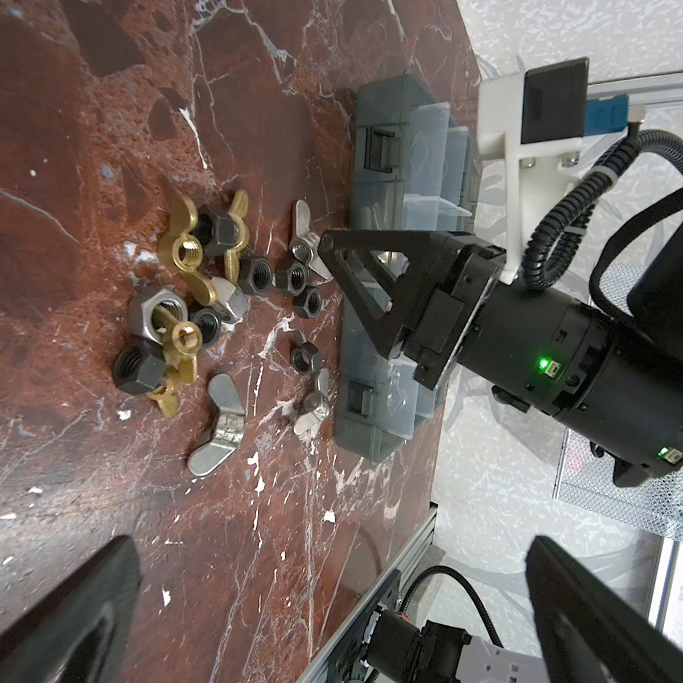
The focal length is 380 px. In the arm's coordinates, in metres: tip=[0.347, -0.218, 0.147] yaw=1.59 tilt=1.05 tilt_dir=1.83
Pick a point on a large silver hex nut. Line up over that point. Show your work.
Large silver hex nut: pixel (153, 297)
Spot straight below the gripper: (63, 425)
Gap right in the image ≈ 0.038 m
Gap up in the image ≈ 0.046 m
Image right, in the arm's axes = (cos(yaw), sin(yaw)) = (cos(1.59), sin(1.59)) = (-0.019, 1.000)
Image up, in the arm's axes = (-sin(yaw), cos(yaw)) = (-1.000, -0.019)
Move = gap right · image right + gap up · image up = 0.038 · (-0.019, 1.000) + 0.046 · (-1.000, -0.019) = (-0.047, 0.037) m
New position = tip + move = (0.347, -0.218) + (-0.047, 0.037) = (0.300, -0.181) m
Distance to move = √((-0.047)² + 0.037²) = 0.060 m
Lined up before moving (within 0.02 m)? 0.060 ≥ 0.02, so no
